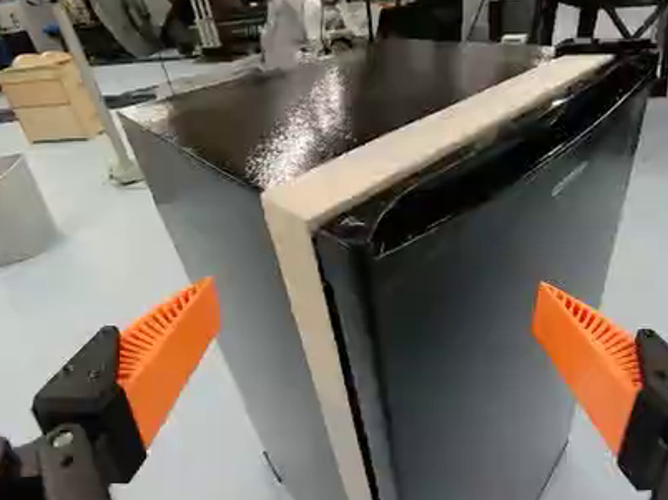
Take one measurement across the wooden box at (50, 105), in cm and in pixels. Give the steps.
Real size ≈ 64.4 cm
Edges: (29, 55), (64, 138)
Size in pixels = √((64 - 29)² + (138 - 55)²) = 90 px
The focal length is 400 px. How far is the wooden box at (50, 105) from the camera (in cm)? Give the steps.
Distance = focal length × real size / size in pixels = 400 × 64.4 / 90 = 286.2 cm
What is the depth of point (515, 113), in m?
0.33
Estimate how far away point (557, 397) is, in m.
0.62
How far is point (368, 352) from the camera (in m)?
0.23
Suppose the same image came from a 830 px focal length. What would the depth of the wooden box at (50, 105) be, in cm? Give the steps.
Distance = focal length × real size / size in pixels = 830 × 64.4 / 90 = 593.9 cm
